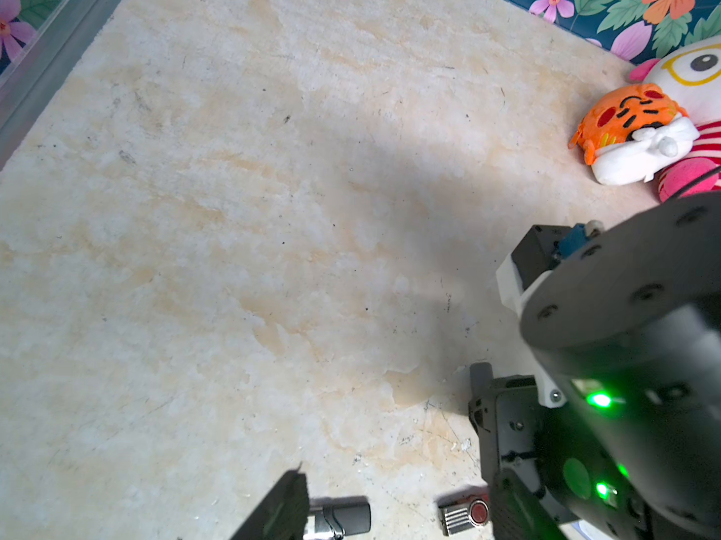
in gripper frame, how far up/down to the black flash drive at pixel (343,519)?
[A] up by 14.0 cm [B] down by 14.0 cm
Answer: B
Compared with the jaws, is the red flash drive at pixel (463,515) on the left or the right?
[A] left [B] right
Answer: B
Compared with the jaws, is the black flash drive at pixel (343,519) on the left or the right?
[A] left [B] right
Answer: A
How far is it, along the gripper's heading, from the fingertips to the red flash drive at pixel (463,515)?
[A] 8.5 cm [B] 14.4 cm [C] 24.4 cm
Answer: A
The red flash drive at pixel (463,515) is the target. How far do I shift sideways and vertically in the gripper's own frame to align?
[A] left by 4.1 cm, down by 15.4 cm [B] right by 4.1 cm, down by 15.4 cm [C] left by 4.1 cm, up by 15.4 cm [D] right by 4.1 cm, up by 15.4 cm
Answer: B
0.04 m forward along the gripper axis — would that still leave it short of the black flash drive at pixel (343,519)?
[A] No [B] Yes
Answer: B
